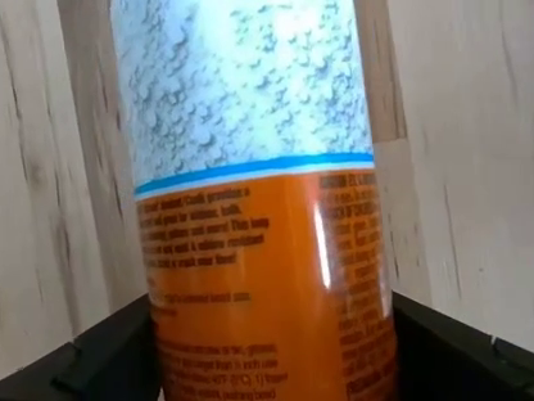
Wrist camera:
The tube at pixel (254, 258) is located 4.2 centimetres from the end effector's fingertips.
